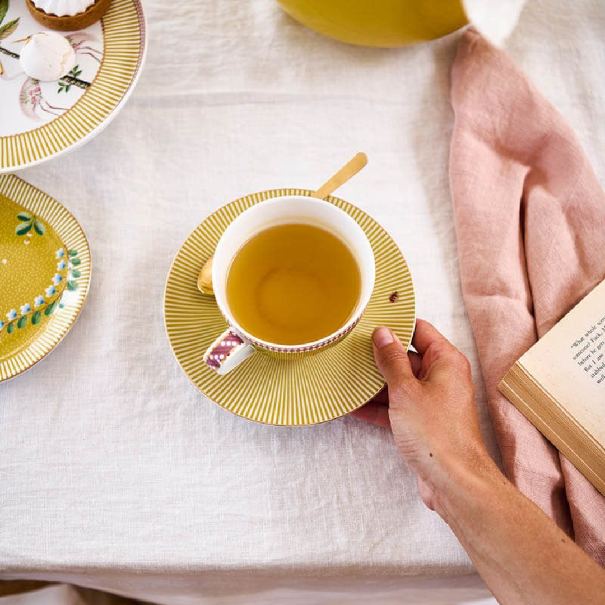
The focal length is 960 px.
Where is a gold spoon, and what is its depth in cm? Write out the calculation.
Location: (318, 194)
Edges: (197, 286), (367, 157)
Apparent span = √((367 − 197)² + (286 − 157)²) = 213 px
Real span ≈ 13.9 cm
Distance from the camera = focal length × real span / apparent span = 960 × 13.9 / 213 = 62.6 cm
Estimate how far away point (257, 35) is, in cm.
70.7
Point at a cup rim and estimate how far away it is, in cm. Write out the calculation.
Location: (309, 343)
Edges: (286, 352), (311, 196)
Apparent span = √((311 − 286)² + (352 − 196)²) = 158 px
Real span ≈ 9.0 cm
Distance from the camera = focal length × real span / apparent span = 960 × 9.0 / 158 = 54.7 cm
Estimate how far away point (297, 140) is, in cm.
67.5
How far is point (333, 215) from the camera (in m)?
0.580
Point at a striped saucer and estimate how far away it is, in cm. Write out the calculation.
Location: (269, 373)
Edges: (164, 321), (409, 343)
Apparent span = √((409 − 164)² + (343 − 321)²) = 246 px
Real span ≈ 15.1 cm
Distance from the camera = focal length × real span / apparent span = 960 × 15.1 / 246 = 58.9 cm
